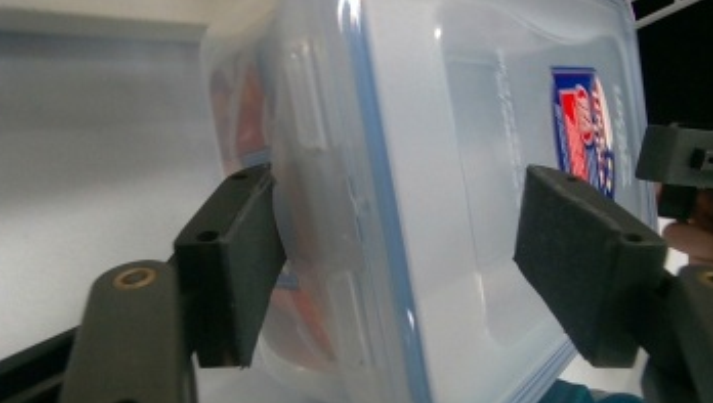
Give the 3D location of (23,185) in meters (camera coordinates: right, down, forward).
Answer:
(-0.079, -0.004, 0.107)

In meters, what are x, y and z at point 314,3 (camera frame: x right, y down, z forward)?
(-0.008, -0.038, 0.084)

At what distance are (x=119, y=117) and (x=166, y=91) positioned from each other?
17 millimetres

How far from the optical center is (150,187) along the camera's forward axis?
0.127 m

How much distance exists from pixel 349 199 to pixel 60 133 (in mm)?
82

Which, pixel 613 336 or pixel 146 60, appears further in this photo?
pixel 146 60

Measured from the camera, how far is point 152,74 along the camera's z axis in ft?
0.442

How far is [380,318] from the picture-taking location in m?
0.092

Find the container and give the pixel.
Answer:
(470, 168)

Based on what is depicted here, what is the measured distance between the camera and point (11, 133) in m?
0.108

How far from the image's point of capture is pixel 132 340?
5.8 centimetres

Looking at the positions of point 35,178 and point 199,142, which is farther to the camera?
point 199,142

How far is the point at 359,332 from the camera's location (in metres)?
0.094

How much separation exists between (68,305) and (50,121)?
0.047m

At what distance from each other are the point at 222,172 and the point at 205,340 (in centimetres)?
7.6

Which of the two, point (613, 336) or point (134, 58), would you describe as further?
point (134, 58)

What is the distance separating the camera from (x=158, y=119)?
0.435 ft

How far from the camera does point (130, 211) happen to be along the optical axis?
0.121 m
